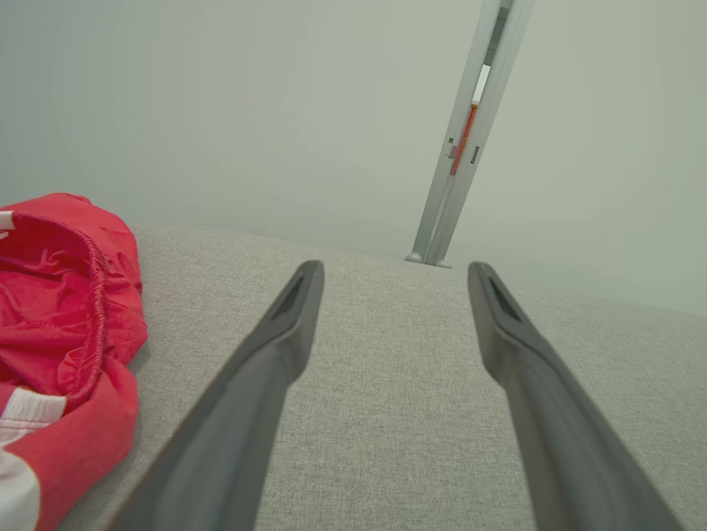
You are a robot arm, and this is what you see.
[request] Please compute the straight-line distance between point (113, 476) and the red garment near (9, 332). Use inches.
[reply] 3.9
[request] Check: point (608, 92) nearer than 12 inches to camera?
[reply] no
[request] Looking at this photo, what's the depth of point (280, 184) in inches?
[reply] 29.4
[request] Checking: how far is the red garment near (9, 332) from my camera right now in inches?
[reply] 8.3
